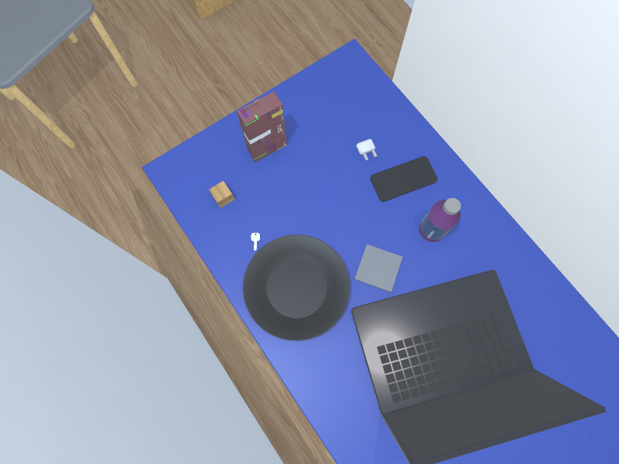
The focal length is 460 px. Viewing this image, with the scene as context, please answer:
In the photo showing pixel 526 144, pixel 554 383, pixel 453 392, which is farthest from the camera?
pixel 526 144

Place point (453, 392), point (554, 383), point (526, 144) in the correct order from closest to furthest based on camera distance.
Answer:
1. point (554, 383)
2. point (453, 392)
3. point (526, 144)

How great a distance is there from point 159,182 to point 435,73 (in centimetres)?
82.7

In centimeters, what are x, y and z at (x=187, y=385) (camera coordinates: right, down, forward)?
(-28.6, 36.1, 108.4)

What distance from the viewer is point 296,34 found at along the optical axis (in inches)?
83.76

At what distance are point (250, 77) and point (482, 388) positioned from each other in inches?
64.73

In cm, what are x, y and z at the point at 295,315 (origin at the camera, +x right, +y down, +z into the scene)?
(-2.8, 17.5, 96.3)

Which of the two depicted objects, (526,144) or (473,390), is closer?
(473,390)

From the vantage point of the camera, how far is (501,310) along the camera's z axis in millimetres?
957

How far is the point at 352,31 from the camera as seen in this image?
213.2cm

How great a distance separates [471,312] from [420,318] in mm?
107

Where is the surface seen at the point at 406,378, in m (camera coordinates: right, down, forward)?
(0.193, 0.292, 0.918)

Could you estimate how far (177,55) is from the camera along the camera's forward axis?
2096 millimetres

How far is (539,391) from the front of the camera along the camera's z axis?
0.828 metres

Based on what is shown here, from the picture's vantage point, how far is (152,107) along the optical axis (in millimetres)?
2017

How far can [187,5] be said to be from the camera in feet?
7.140

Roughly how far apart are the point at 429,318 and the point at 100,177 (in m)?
1.535

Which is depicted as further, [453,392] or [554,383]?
[453,392]

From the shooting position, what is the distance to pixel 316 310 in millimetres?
966

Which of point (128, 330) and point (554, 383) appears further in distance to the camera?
point (128, 330)

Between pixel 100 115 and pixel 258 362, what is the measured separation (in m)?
1.259

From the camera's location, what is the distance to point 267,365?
5.583ft

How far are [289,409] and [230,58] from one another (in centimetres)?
151.6
